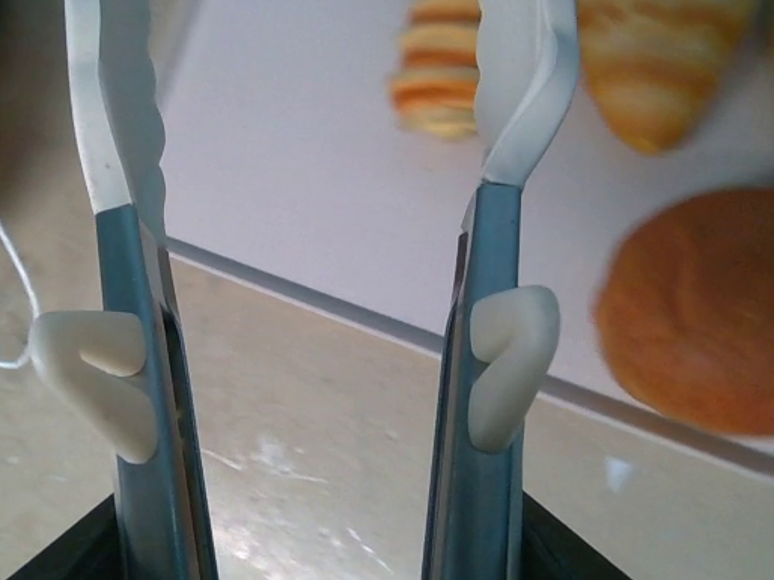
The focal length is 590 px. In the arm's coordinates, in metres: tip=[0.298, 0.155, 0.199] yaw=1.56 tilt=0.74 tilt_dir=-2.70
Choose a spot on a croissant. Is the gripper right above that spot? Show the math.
Croissant: pixel (663, 14)
Spot straight below the gripper: (474, 443)
Gap right in the picture ≈ 0.084 m
Gap up in the picture ≈ 0.165 m
Picture right, in the arm's axes = (cos(yaw), sin(yaw)) = (cos(1.56), sin(1.56)) = (0.011, 1.000)
Picture up, in the arm's axes = (-sin(yaw), cos(yaw)) = (-1.000, 0.011)
Move = gap right × picture right + gap up × picture up = 0.084 × (0.011, 1.000) + 0.165 × (-1.000, 0.011) = (-0.164, 0.086) m
New position = tip + move = (0.298, 0.155) + (-0.164, 0.086) = (0.134, 0.241) m
Distance to move = √((-0.164)² + 0.086²) = 0.185 m
Lined up (within 0.02 m)? 0.185 ≥ 0.02, so no
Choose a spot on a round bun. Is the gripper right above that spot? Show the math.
Round bun: pixel (693, 300)
Spot straight below the gripper: (474, 443)
Gap right in the picture ≈ 0.082 m
Gap up in the picture ≈ 0.053 m
Picture right, in the arm's axes = (cos(yaw), sin(yaw)) = (cos(1.56), sin(1.56)) = (0.011, 1.000)
Picture up, in the arm's axes = (-sin(yaw), cos(yaw)) = (-1.000, 0.011)
Move = gap right × picture right + gap up × picture up = 0.082 × (0.011, 1.000) + 0.053 × (-1.000, 0.011) = (-0.052, 0.083) m
New position = tip + move = (0.298, 0.155) + (-0.052, 0.083) = (0.246, 0.238) m
Distance to move = √((-0.052)² + 0.083²) = 0.098 m
Lined up (within 0.02 m)? 0.098 ≥ 0.02, so no
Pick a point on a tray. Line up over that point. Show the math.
Tray: pixel (301, 198)
Spot straight below the gripper: (474, 443)
Gap right in the picture ≈ -0.084 m
Gap up in the picture ≈ 0.128 m
Picture right, in the arm's axes = (cos(yaw), sin(yaw)) = (cos(1.56), sin(1.56)) = (0.011, 1.000)
Picture up, in the arm's axes = (-sin(yaw), cos(yaw)) = (-1.000, 0.011)
Move = gap right × picture right + gap up × picture up = -0.084 × (0.011, 1.000) + 0.128 × (-1.000, 0.011) = (-0.129, -0.083) m
New position = tip + move = (0.298, 0.155) + (-0.129, -0.083) = (0.169, 0.072) m
Distance to move = √((-0.129)² + (-0.083)²) = 0.153 m
Lined up already (within 0.02 m)? 0.153 ≥ 0.02, so no
